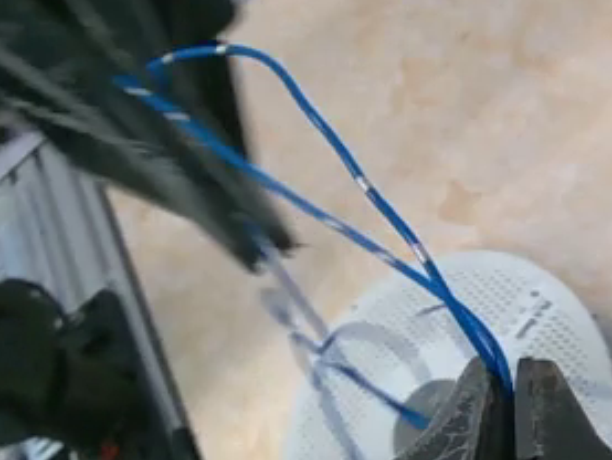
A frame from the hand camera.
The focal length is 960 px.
Comparing the spot at x=584, y=248 and the spot at x=32, y=195, the smaller distance from the camera belongs to the spot at x=584, y=248.
The image puts the spot at x=312, y=388 at a depth of 0.557 metres.
From the viewpoint of this photo, the spot at x=575, y=82 is 0.603 metres away.
The spot at x=65, y=80 sits 0.210 metres from the camera.
From where the picture was taken, the spot at x=460, y=259 is about 0.523 metres away.
